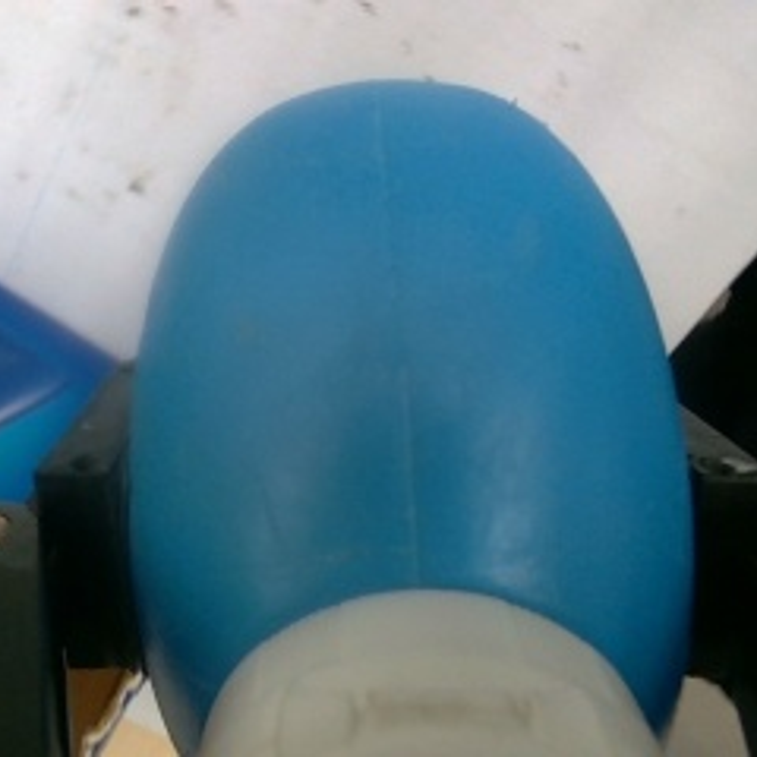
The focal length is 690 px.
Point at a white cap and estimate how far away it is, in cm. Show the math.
Position in the image: (408, 673)
Edges: (234, 673), (613, 673)
Apparent size = 613 − 234 = 379 px
Real size ≈ 3.2 cm
Distance = focal length × real size ÷ apparent size = 690 × 3.2 ÷ 379 = 5.8 cm
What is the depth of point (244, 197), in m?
0.079
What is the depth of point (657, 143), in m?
0.296
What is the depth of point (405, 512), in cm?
6.5
